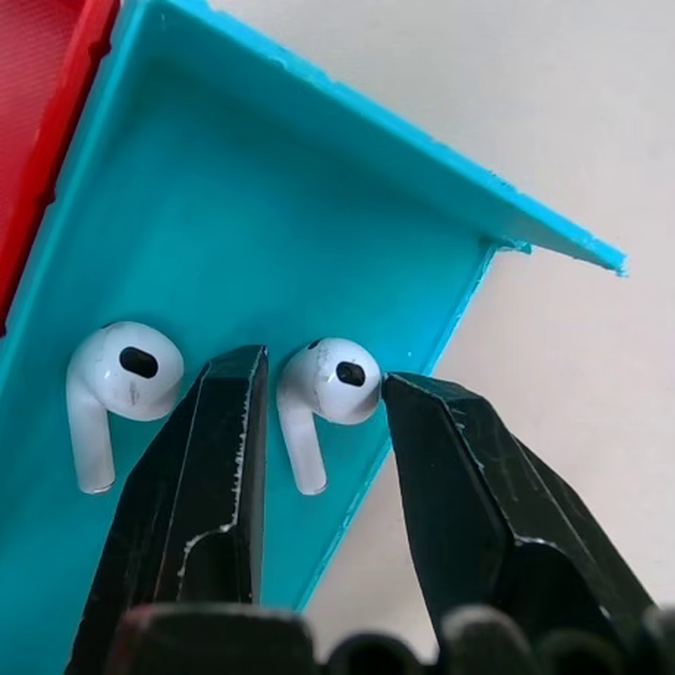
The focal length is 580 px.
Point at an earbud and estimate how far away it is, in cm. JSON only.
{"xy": [125, 370], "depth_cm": 8.6}
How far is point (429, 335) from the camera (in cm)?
11.6
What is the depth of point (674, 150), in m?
0.117
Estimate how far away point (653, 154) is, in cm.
11.6
